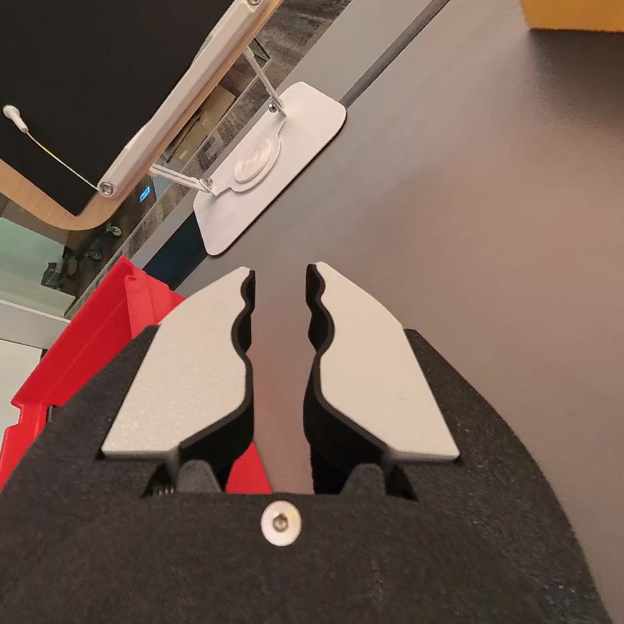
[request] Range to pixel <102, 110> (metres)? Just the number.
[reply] 0.249
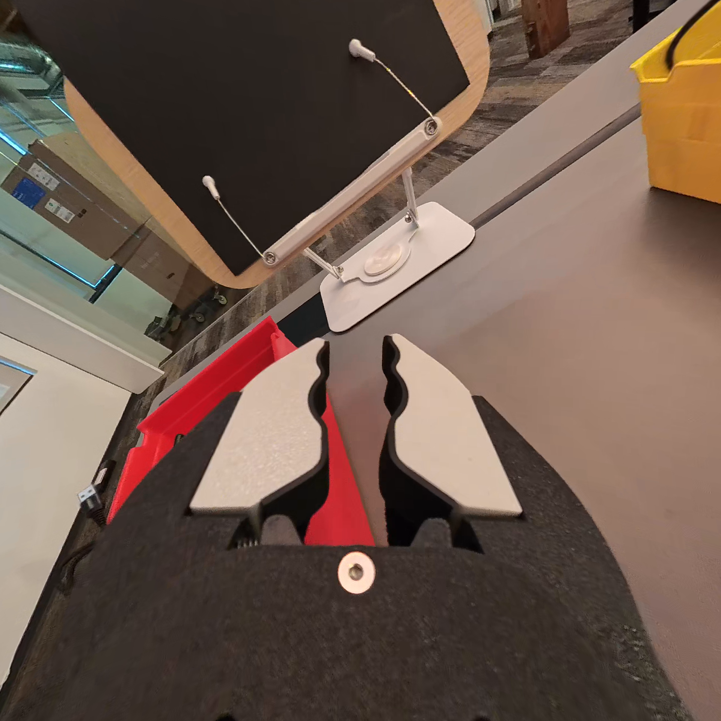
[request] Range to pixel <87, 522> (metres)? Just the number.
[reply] 2.160
